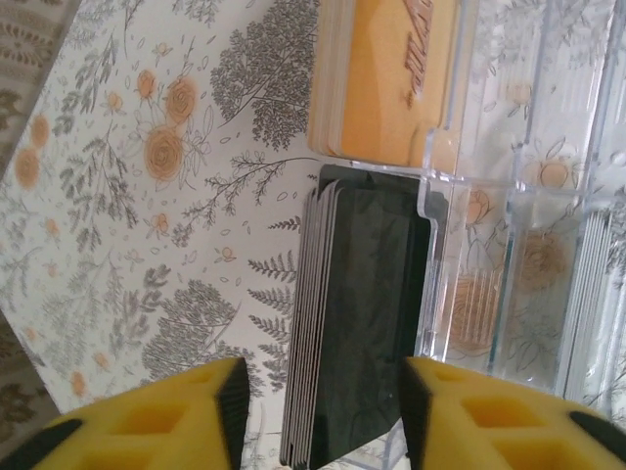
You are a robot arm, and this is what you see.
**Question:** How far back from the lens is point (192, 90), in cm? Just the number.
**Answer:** 27.1

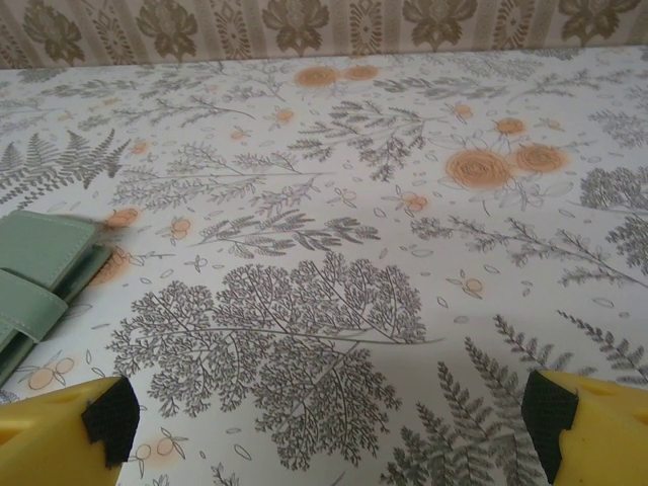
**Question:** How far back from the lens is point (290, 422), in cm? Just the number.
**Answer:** 16.4

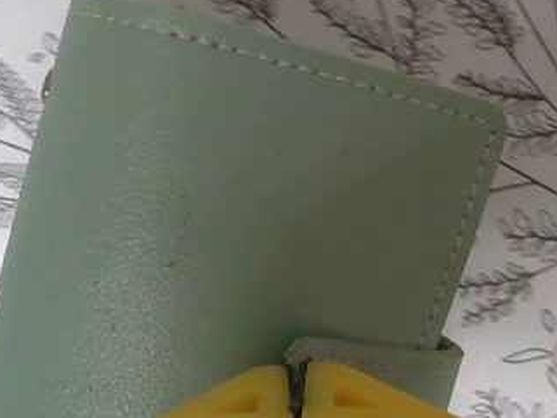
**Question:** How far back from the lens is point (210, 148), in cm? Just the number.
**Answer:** 9.5

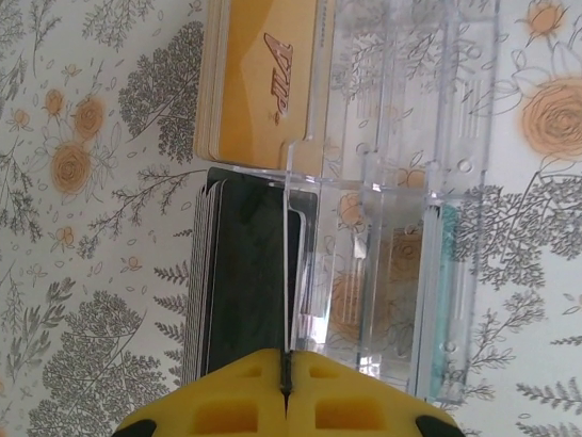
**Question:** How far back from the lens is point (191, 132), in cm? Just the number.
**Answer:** 28.2

